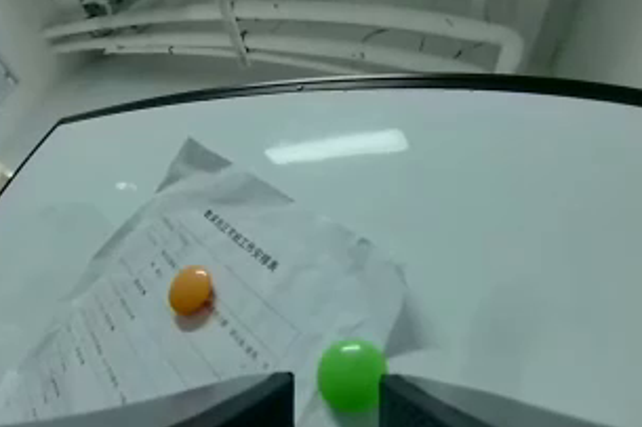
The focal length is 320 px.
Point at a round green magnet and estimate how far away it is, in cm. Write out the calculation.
Location: (352, 367)
Opposite edges: (352, 341), (352, 411)
Apparent size = 411 − 341 = 70 px
Real size ≈ 2.8 cm
Distance from the camera = focal length × real size / apparent size = 320 × 2.8 / 70 = 12.8 cm
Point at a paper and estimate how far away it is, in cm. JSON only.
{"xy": [302, 282], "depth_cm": 15.9}
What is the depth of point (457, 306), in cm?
13.1
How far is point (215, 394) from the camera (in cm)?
8.5
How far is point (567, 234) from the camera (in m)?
0.131
